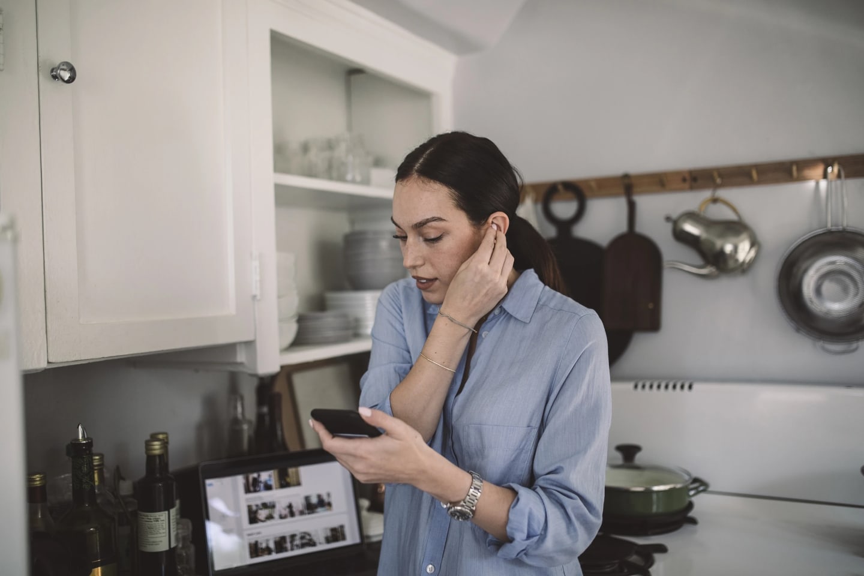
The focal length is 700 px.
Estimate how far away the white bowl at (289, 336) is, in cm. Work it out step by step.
Edge pixels: (284, 320), (285, 349)
Physical span ≈ 6.9 cm
Apparent span = √((285 − 284)² + (349 − 320)²) = 29 px
Distance = focal length × physical span ÷ apparent span = 700 × 6.9 ÷ 29 = 166.6 cm
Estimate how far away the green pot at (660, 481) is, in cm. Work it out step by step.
Edge pixels: (604, 486), (709, 486)
Physical span ≈ 25.2 cm
Apparent span = 709 − 604 = 105 px
Distance = focal length × physical span ÷ apparent span = 700 × 25.2 ÷ 105 = 168.0 cm
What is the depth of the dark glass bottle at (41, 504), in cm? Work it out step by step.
Edge pixels: (38, 472), (41, 533)
Physical span ≈ 10.3 cm
Apparent span = √((41 − 38)² + (533 − 472)²) = 61 px
Distance = focal length × physical span ÷ apparent span = 700 × 10.3 ÷ 61 = 118.2 cm
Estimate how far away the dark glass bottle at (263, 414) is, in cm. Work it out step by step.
Edge pixels: (265, 376), (261, 453)
Physical span ≈ 20.0 cm
Apparent span = √((265 − 261)² + (453 − 376)²) = 77 px
Distance = focal length × physical span ÷ apparent span = 700 × 20.0 ÷ 77 = 181.8 cm
